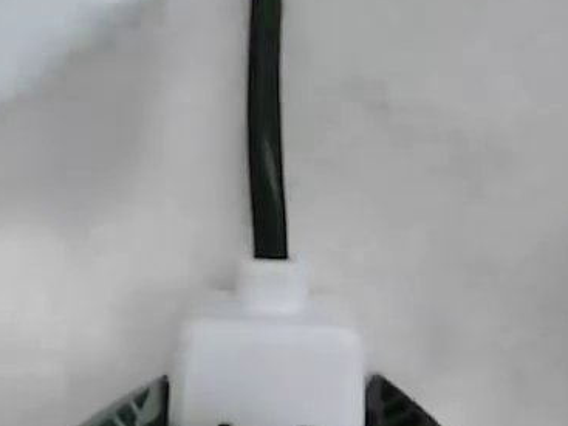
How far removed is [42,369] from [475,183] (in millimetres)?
80

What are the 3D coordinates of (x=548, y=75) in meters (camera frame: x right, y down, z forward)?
(0.039, -0.020, 0.110)

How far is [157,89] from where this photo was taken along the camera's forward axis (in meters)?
0.11

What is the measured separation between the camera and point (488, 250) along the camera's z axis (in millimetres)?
117

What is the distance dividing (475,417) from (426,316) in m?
0.02

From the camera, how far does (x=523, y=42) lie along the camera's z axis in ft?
0.36

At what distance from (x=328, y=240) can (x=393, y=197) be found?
0.01 m

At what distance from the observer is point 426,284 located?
0.12m

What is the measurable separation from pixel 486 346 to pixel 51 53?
3.35 inches

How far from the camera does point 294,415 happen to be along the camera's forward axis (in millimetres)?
99

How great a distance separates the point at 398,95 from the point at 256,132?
0.02 m

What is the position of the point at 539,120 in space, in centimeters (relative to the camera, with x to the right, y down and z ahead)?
(3.8, -1.4, 11.2)

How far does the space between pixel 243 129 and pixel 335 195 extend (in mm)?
18

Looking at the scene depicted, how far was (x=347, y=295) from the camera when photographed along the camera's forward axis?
119 millimetres

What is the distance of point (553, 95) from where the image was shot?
4.37 inches

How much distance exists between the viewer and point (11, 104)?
108 millimetres

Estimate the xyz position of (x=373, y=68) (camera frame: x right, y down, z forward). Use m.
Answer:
(0.013, -0.021, 0.109)

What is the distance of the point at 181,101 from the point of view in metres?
0.11
